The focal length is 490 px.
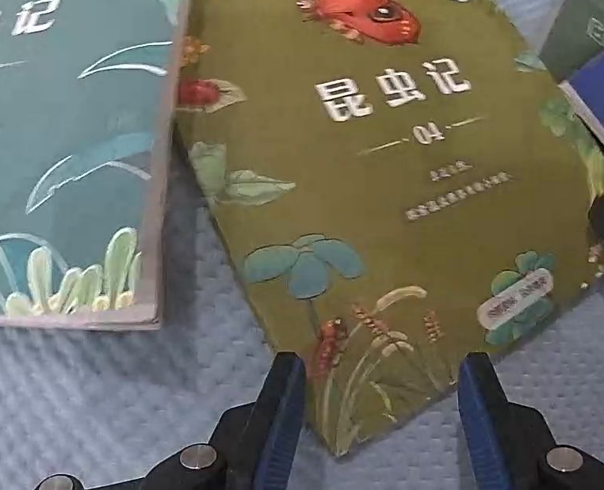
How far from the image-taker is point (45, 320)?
0.112 meters

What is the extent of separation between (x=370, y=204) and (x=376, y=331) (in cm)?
4.3

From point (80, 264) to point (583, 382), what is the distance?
0.177m

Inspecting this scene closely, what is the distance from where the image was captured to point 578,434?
0.151m

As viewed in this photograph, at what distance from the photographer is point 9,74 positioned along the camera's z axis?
13.6 centimetres

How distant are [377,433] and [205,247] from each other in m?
0.075

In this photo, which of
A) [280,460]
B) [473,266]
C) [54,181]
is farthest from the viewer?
[473,266]

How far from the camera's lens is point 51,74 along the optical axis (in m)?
0.137

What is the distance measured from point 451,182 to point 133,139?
111 mm

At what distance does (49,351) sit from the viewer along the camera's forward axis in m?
0.123

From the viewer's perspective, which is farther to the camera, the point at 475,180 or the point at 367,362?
the point at 475,180

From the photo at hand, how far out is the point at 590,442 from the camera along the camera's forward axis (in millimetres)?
151

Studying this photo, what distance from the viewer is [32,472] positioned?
0.110 meters

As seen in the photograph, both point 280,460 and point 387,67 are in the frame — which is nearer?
point 280,460

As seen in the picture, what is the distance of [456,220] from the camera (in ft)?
0.545

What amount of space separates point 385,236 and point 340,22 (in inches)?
3.67

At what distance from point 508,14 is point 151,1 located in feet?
0.600

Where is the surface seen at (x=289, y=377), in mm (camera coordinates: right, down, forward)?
(-3, 30, 108)

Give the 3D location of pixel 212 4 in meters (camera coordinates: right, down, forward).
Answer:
(-0.038, -0.094, 0.174)

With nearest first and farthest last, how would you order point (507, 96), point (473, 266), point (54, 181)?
1. point (54, 181)
2. point (473, 266)
3. point (507, 96)

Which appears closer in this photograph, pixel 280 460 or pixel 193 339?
pixel 280 460

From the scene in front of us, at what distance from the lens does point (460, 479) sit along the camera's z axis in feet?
0.448

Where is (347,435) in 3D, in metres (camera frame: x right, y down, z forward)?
(0.012, 0.056, 0.134)
